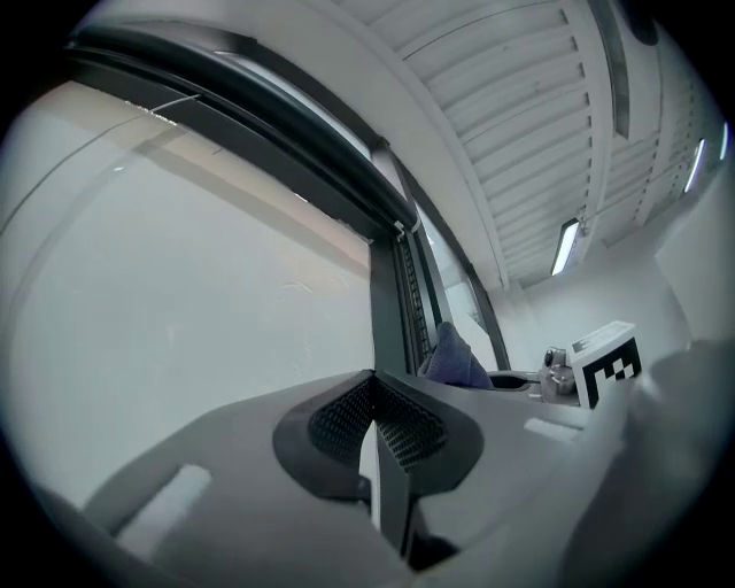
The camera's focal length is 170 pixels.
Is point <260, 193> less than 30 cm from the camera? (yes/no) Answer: yes
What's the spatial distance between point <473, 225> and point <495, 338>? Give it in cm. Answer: 106.4 cm
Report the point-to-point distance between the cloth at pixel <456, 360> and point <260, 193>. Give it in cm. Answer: 31.0 cm
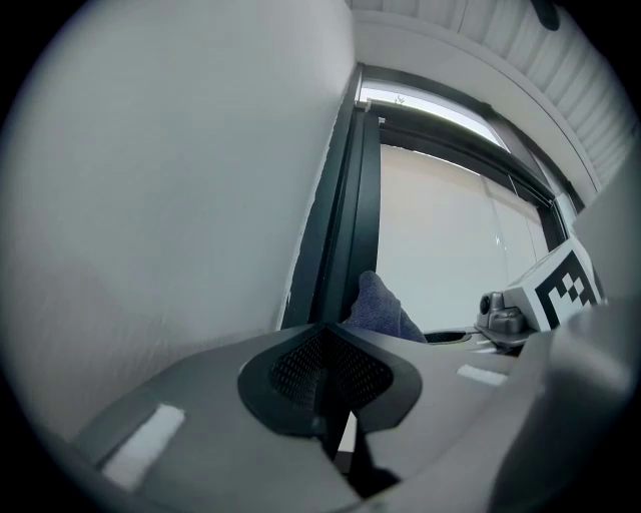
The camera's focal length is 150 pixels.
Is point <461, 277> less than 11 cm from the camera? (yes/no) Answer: no
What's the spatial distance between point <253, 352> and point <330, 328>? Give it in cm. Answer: 5.2 cm
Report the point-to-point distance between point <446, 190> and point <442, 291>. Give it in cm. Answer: 24.9 cm
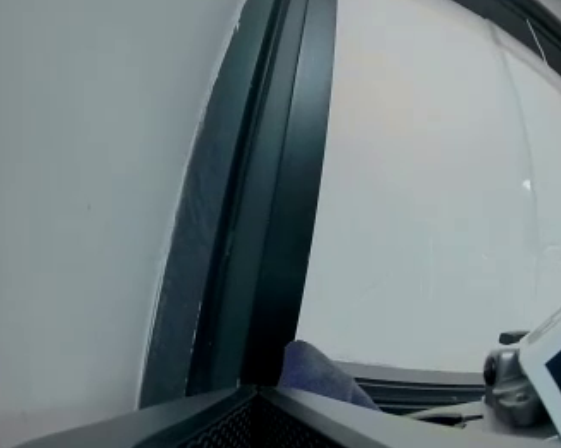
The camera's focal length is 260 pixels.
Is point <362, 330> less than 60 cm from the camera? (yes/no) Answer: yes
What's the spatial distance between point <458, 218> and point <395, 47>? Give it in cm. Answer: 28.1 cm
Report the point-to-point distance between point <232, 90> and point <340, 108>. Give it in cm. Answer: 17.2 cm
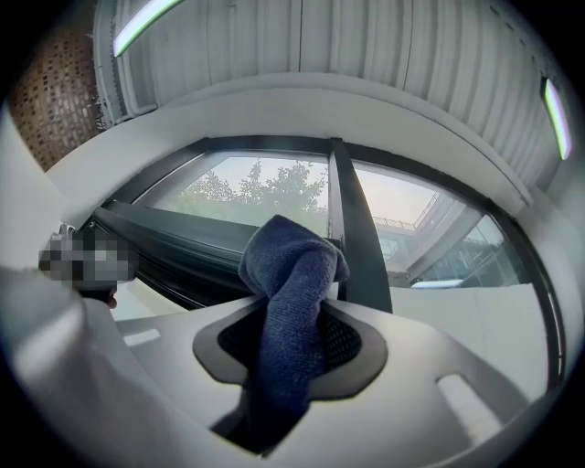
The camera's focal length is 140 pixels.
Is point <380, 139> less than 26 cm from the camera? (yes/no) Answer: no
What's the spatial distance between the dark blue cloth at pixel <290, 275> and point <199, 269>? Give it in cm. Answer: 13.3 cm
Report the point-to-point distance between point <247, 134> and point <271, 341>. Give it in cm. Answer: 104.7 cm
